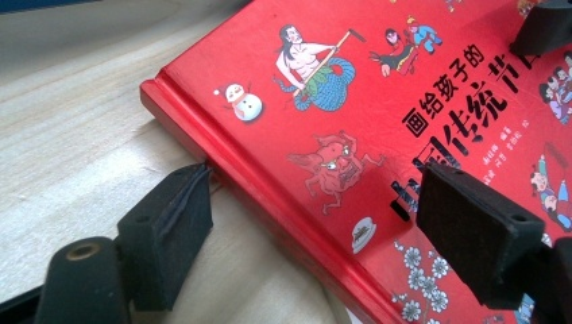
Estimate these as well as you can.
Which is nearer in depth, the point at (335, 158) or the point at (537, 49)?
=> the point at (335, 158)
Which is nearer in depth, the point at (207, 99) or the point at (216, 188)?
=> the point at (207, 99)
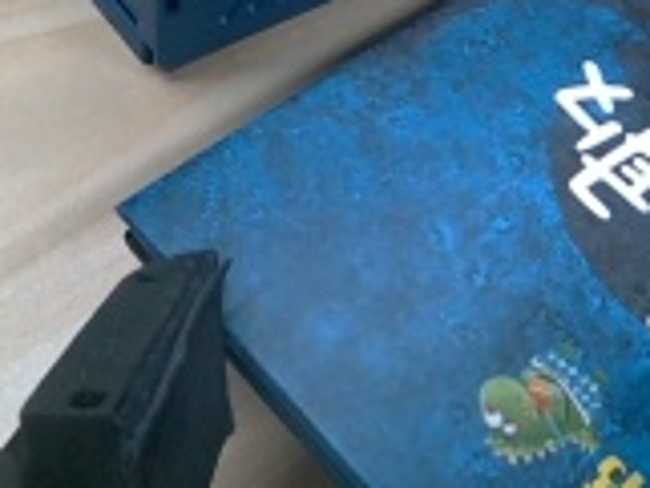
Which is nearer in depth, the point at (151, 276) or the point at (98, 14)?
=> the point at (151, 276)
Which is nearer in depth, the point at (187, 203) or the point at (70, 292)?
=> the point at (187, 203)
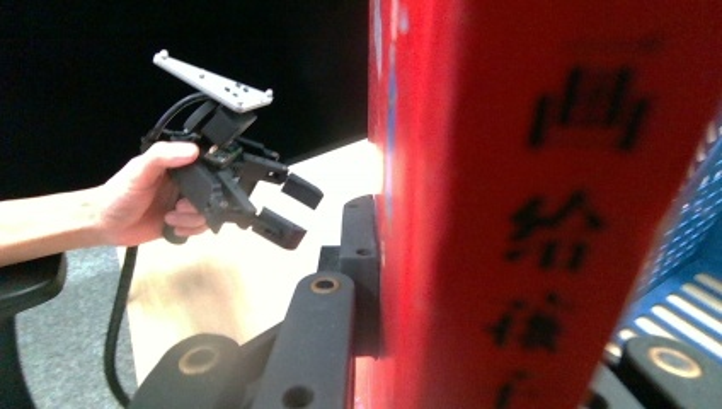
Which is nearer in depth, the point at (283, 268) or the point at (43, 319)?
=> the point at (283, 268)
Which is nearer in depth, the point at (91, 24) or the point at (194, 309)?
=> the point at (194, 309)
